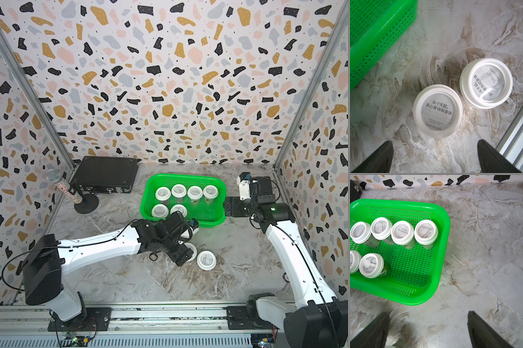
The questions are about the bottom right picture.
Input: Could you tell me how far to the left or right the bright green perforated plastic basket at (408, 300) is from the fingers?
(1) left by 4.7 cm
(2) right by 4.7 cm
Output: 1
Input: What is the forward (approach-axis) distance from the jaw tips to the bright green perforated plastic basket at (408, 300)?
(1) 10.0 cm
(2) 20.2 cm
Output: 1
